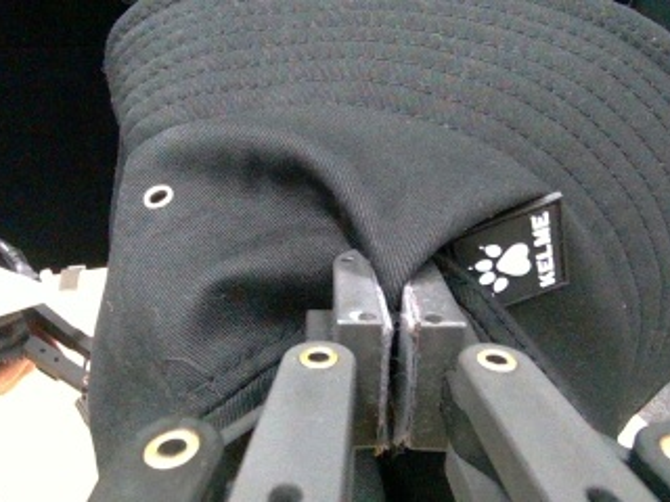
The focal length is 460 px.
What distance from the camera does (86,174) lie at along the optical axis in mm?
946

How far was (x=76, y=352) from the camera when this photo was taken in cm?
30.7

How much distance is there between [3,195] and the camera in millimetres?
902

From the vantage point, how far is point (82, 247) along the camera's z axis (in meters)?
1.025

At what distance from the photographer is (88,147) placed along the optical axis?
919mm

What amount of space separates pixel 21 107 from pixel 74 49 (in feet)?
0.485

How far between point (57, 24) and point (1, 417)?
0.706 metres

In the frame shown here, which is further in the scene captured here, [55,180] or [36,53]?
[55,180]

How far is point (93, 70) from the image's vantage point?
2.789 feet

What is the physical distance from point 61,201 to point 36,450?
726 mm

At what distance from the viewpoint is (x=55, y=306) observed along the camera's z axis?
50.4cm

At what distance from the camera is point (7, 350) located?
0.938 ft

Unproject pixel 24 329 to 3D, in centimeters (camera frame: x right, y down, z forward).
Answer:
(-19.7, 5.0, 28.6)

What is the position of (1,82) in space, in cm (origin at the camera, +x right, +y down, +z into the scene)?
(-59.6, -30.1, 80.4)
